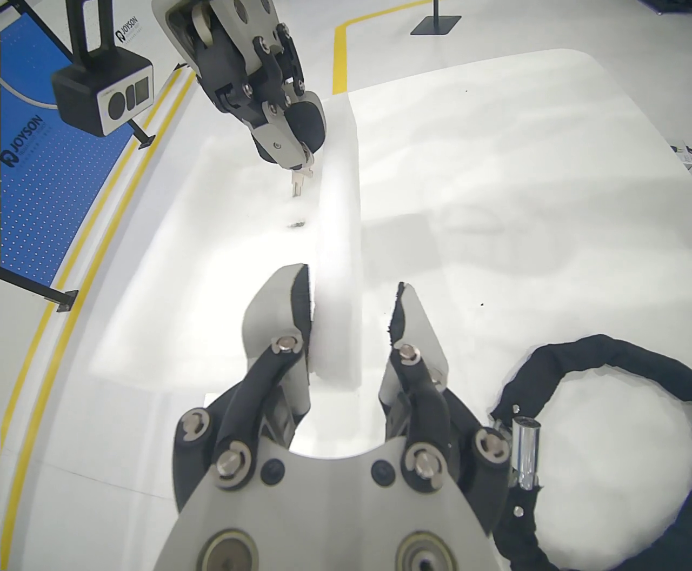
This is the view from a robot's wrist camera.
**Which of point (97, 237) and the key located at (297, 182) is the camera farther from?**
Point (97, 237)

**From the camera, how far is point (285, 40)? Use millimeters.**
154 mm

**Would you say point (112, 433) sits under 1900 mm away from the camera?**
Yes

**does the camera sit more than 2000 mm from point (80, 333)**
No

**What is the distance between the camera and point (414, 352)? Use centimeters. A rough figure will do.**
9 cm

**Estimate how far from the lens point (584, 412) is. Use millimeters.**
202 mm

